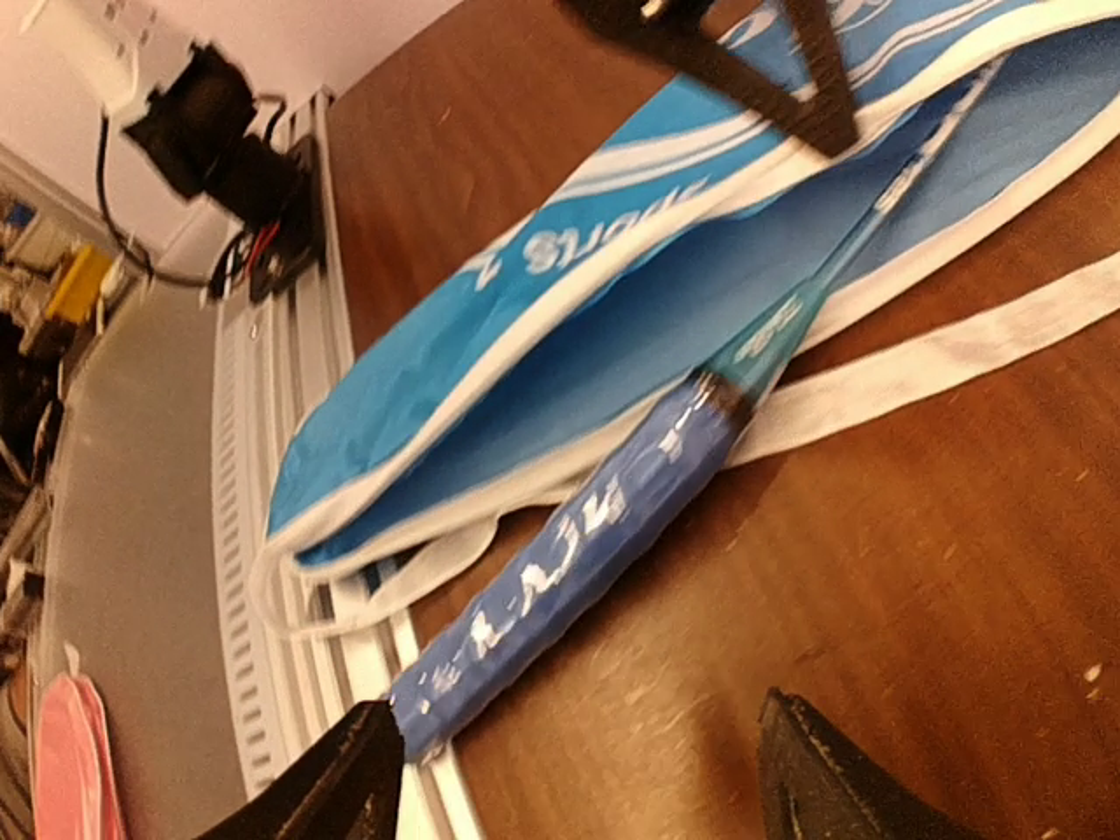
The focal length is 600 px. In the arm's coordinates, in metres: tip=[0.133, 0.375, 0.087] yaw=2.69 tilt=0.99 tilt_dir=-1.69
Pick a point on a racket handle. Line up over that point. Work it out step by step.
Racket handle: at (655, 473)
Spot straight below the gripper: (697, 721)
Offset right in the image ≈ 0.001 m
Offset up in the image ≈ 0.067 m
Image right, in the arm's axes = (cos(yaw), sin(yaw)) = (cos(2.69), sin(2.69)) = (-0.900, 0.436)
Image up, in the arm's axes = (-sin(yaw), cos(yaw)) = (-0.436, -0.900)
Move = offset right * image right + offset up * image up = 0.001 * (-0.900, 0.436) + 0.067 * (-0.436, -0.900) = (-0.030, -0.060) m
Target = tip + move = (0.133, 0.375) + (-0.030, -0.060) = (0.103, 0.315) m
Distance to move = sqrt((-0.030)^2 + (-0.060)^2) = 0.067 m
Lined up before moving (within 0.02 m)? 0.067 >= 0.02, so no
